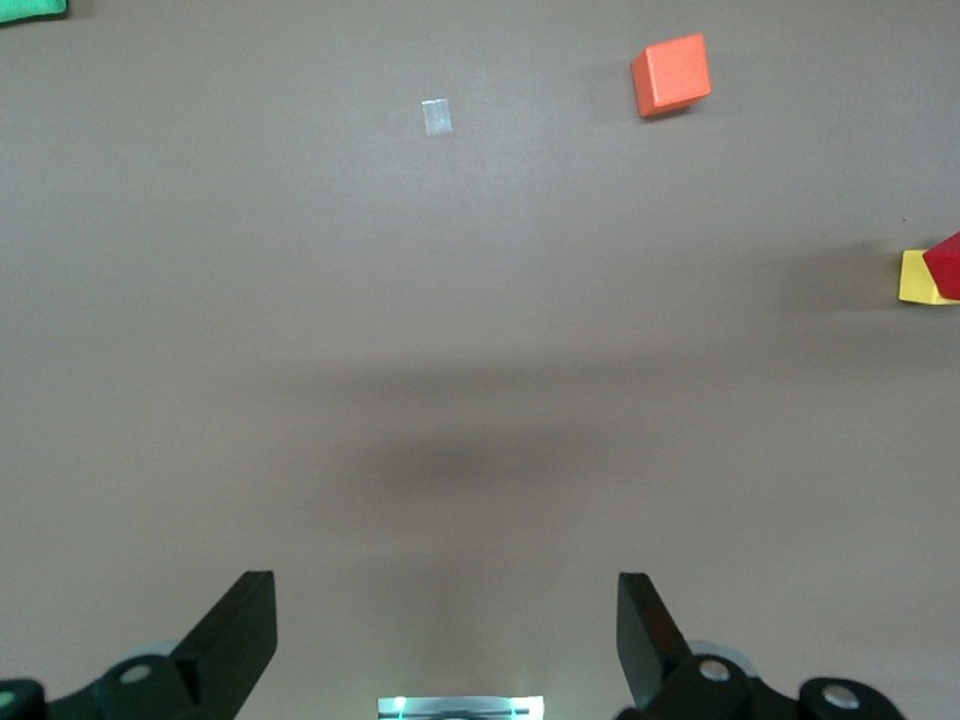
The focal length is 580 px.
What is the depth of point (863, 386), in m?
0.602
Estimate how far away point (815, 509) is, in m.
0.633
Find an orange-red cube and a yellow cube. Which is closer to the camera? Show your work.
Orange-red cube: pixel (671, 71), depth ~ 48.7 cm
Yellow cube: pixel (918, 288), depth ~ 55.7 cm
Compare the depths: 48.7 < 55.7
Closer: orange-red cube
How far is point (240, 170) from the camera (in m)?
0.547
